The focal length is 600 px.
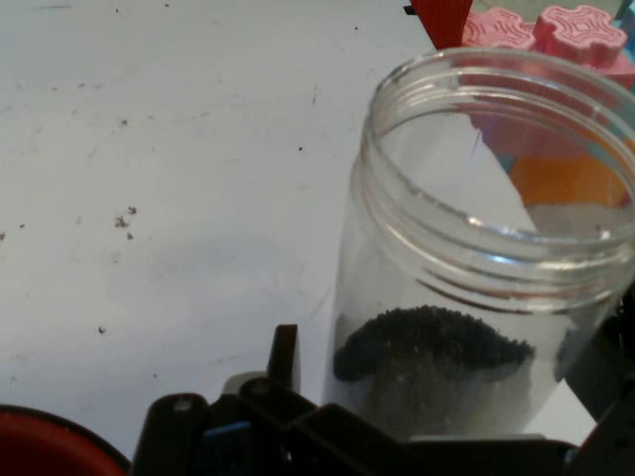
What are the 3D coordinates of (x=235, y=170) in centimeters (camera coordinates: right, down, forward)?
(-5.1, -4.3, 37.6)

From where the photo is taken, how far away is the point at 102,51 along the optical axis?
0.46 m

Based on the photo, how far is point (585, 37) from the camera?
35.77 inches

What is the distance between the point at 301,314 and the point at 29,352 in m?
0.13

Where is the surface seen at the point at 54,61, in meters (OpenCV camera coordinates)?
(-0.195, -0.131, 0.448)

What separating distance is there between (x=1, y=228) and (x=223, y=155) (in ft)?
0.44

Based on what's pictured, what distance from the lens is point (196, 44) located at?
18.66 inches

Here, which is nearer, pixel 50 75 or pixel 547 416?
pixel 547 416

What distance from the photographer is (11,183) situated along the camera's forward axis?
359 millimetres

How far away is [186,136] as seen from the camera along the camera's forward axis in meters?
0.40

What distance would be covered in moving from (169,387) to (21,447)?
0.273ft

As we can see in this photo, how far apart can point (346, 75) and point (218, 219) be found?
0.17 m

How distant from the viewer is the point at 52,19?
489mm

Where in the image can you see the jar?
(476, 297)

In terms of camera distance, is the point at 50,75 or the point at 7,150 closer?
the point at 7,150

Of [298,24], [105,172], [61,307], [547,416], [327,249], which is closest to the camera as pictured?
[547,416]

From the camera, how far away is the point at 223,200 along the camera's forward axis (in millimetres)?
358

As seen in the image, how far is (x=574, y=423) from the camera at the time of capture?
26.8 cm
